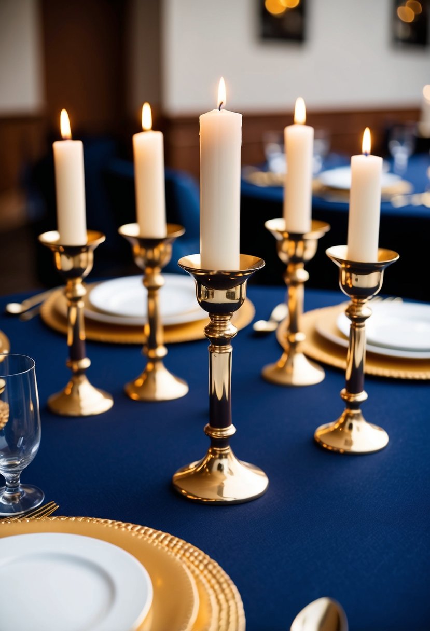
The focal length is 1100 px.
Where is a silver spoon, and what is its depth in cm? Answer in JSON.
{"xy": [27, 303], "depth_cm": 175.1}
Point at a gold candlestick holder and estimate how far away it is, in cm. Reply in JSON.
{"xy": [220, 426], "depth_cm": 124.6}
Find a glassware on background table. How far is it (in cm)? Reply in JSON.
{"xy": [401, 145], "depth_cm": 339.8}
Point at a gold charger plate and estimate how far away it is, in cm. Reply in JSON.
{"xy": [133, 332], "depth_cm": 165.3}
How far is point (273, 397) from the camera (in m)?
1.460
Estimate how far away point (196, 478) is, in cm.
125.0
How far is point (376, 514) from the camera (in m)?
1.212
